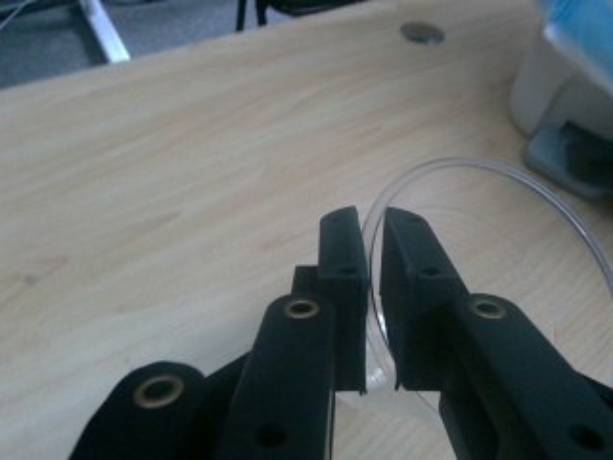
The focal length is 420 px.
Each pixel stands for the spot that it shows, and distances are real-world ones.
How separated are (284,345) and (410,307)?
1.12 inches

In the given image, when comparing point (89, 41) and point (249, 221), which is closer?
point (249, 221)

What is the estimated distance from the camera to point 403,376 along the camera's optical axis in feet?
0.27

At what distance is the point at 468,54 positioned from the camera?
418 millimetres

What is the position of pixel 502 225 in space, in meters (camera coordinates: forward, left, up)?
(0.285, -0.139, 0.003)

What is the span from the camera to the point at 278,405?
0.173 feet

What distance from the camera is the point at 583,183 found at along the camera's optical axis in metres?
0.29

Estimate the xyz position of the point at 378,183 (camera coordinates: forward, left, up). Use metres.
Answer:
(0.306, -0.054, 0.035)

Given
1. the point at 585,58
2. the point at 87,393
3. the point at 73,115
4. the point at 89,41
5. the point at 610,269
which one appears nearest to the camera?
the point at 87,393

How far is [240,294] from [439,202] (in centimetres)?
15.5

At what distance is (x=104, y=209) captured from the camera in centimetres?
28.5

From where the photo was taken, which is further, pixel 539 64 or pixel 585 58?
pixel 539 64

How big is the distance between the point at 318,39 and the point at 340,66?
0.169ft

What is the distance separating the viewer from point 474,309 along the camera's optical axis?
0.234 feet

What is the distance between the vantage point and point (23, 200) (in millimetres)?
288

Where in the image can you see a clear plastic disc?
[598,278]

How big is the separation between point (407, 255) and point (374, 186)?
22.2cm

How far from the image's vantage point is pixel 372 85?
0.38 m
